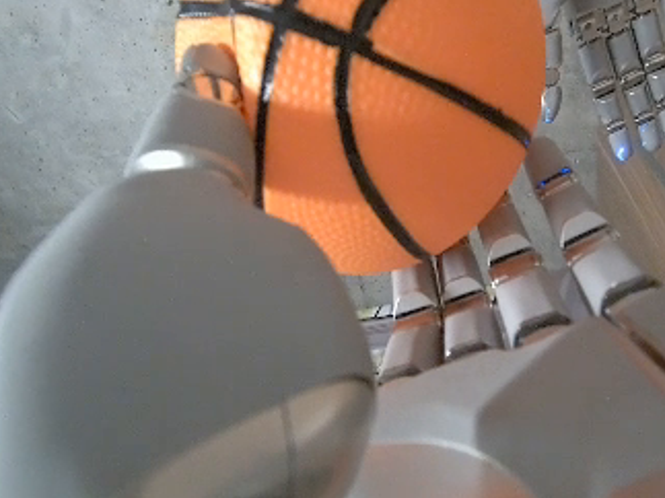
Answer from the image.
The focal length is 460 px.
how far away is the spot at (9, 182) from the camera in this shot 115.9 centimeters
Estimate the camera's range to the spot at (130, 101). 96.6 centimeters
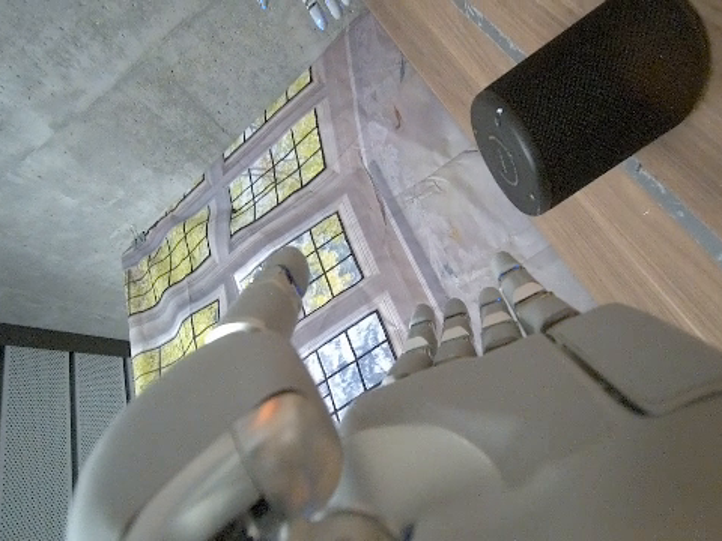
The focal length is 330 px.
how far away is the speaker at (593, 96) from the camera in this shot 16.1 centimeters
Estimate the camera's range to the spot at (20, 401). 120.2 centimeters
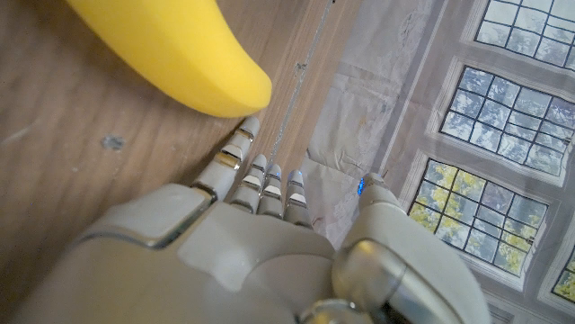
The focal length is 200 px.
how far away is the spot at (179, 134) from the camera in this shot 11.2 centimeters
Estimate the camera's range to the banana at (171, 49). 6.1 centimeters
